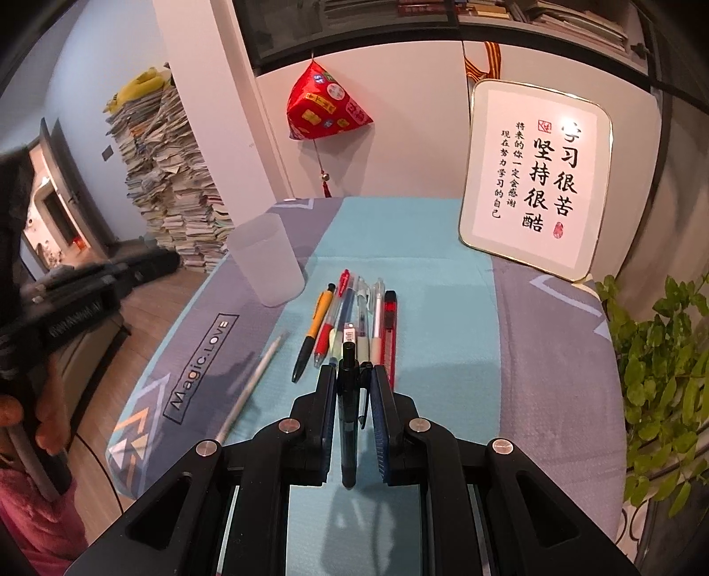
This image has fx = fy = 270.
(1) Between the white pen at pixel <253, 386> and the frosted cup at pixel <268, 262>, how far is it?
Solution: Roughly 13.7 cm in a straight line.
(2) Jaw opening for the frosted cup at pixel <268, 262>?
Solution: Something like 6.6 cm.
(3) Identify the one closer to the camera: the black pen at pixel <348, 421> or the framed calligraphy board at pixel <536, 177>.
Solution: The black pen is nearer the lens.
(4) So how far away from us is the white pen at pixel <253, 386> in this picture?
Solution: Roughly 26.6 cm from the viewpoint.
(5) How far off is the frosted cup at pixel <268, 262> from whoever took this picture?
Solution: That's 29.5 cm.
